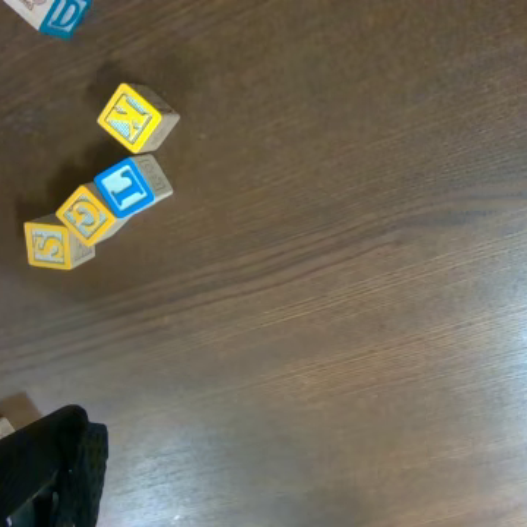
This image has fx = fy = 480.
Panning which way, right or left, would carry the yellow cube @ [85, 212] out of view before it ever reaches the centre? Answer in JSON. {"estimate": "right"}
If y grows downward from the top of the photo, does the yellow cube @ [85, 212] have a smaller y than the yellow block @ [131, 117]? Answer in JSON. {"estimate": "no"}
Gripper's trailing side when heading for the yellow cube @ [85, 212], camera view: right or left? Answer in JSON. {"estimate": "right"}
